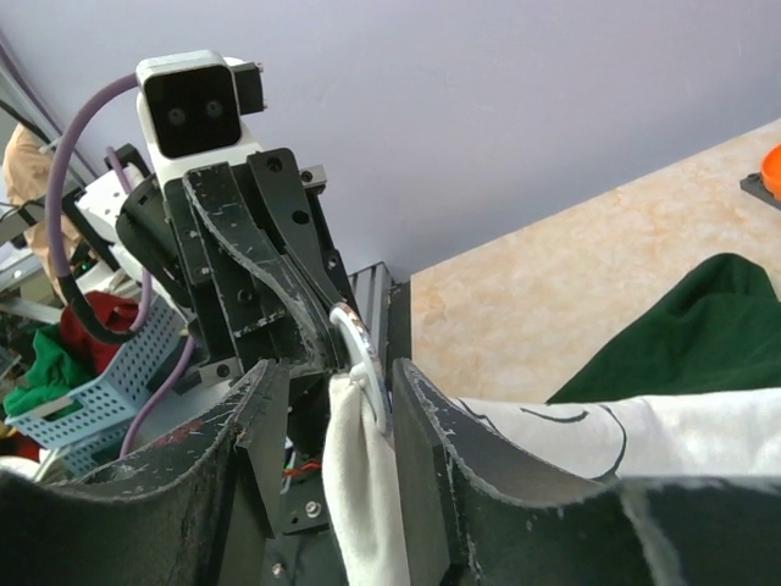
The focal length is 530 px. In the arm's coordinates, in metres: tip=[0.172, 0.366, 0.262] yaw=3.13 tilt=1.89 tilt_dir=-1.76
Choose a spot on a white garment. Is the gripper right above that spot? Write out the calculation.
White garment: at (359, 469)
Spot straight below the gripper: (354, 396)
Gap right in the picture ≈ -0.006 m
Gap up in the picture ≈ -0.013 m
Picture right, in the arm's axes = (cos(yaw), sin(yaw)) = (cos(3.13), sin(3.13)) = (-1.000, 0.012)
Picture up, in the arm's axes = (-sin(yaw), cos(yaw)) = (-0.012, -1.000)
Move = gap right · picture right + gap up · picture up = -0.006 · (-1.000, 0.012) + (-0.013) · (-0.012, -1.000) = (0.006, 0.013) m
Target = tip + move = (0.172, 0.366) + (0.006, 0.013) = (0.178, 0.379) m
Distance to move = √(0.006² + 0.013²) = 0.014 m
Lined up (within 0.02 m)? 0.014 < 0.02, so yes
